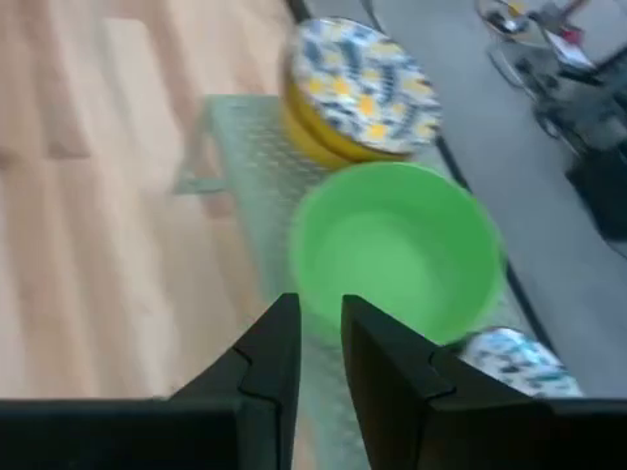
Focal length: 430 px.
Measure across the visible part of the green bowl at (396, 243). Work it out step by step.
True span ≈ 12.2 cm
Edges: (290, 252), (502, 254)
Span in the image = sqrt((502 - 290)^2 + (254 - 252)^2) = 212 px
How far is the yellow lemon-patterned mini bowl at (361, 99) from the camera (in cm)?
30.2
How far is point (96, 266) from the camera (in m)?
0.376
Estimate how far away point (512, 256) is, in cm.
187.8
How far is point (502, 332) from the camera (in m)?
0.237
